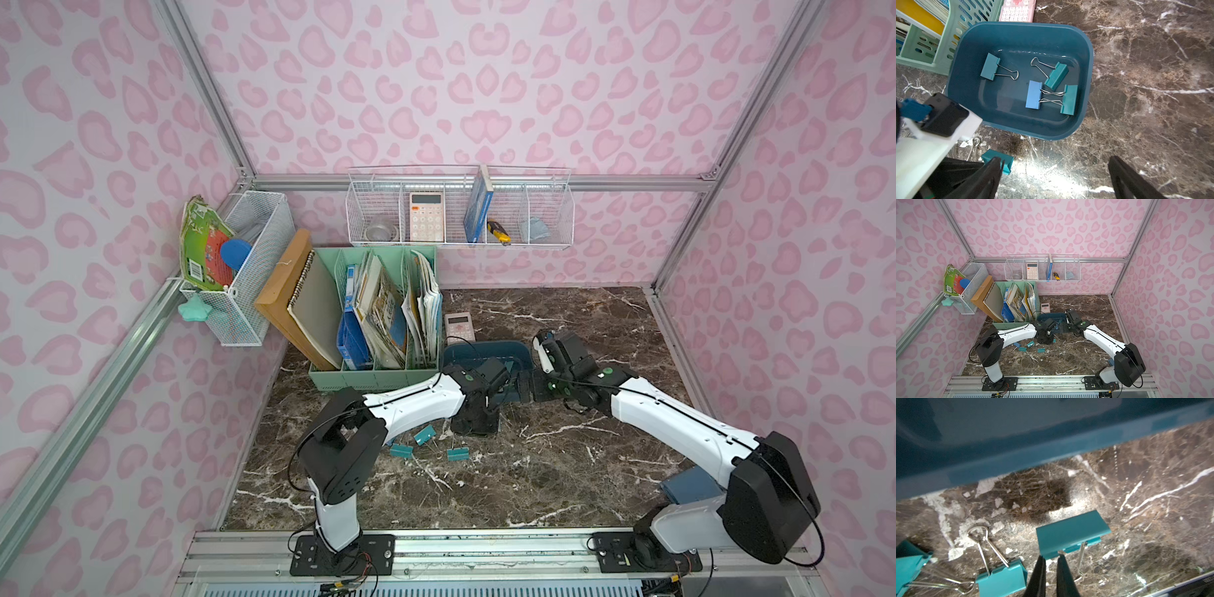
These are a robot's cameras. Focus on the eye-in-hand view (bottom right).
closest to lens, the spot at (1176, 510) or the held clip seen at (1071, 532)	held clip seen at (1071, 532)
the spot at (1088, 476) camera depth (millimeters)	111
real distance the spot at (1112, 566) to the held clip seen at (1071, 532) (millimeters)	127
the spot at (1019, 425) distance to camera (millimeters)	84
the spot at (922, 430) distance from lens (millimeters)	75
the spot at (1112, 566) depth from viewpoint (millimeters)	165
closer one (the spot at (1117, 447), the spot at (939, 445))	spot at (939, 445)
